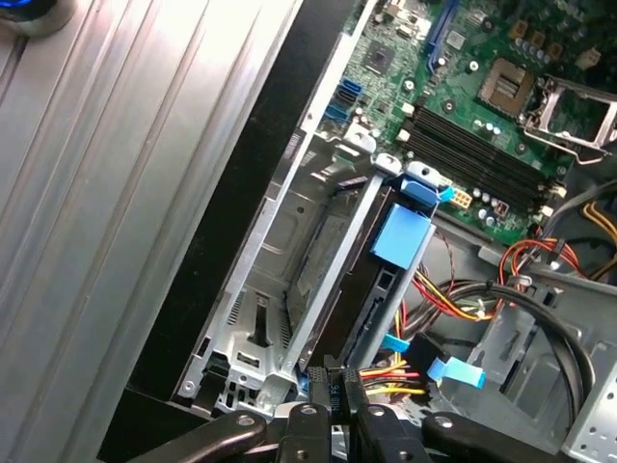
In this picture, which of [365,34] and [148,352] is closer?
[148,352]

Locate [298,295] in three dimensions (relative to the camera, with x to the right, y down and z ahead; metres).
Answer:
(-0.007, 0.043, 0.277)

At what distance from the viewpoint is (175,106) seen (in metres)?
0.317

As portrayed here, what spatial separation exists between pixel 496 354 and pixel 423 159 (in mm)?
169

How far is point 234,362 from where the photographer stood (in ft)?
0.600

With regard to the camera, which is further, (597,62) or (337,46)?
(597,62)

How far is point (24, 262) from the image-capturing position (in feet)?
1.036

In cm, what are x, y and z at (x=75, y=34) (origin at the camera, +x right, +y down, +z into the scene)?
(-18.7, -16.2, 30.2)

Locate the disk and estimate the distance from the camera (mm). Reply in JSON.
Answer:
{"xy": [378, 289], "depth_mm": 188}

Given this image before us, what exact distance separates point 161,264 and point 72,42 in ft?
0.629

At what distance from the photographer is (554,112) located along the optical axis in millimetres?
330

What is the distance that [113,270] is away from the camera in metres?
0.324

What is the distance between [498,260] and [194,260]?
0.945 feet

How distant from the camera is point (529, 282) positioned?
12.17 inches

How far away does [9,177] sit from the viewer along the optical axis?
0.307 m

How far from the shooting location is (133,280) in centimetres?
32.7

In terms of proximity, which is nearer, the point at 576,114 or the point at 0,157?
the point at 0,157

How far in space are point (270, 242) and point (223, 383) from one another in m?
0.175
